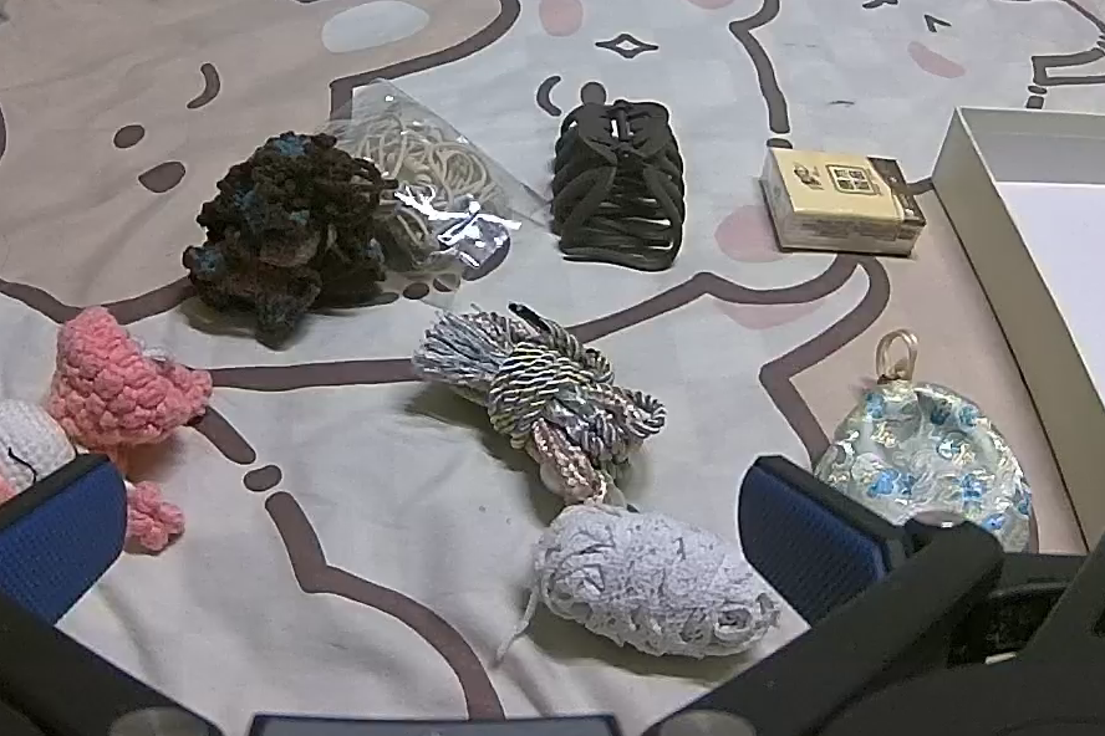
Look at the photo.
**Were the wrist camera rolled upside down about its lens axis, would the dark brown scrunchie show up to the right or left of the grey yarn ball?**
right

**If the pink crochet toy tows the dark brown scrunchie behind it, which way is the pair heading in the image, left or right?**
left

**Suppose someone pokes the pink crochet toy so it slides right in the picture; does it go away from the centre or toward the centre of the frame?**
toward the centre

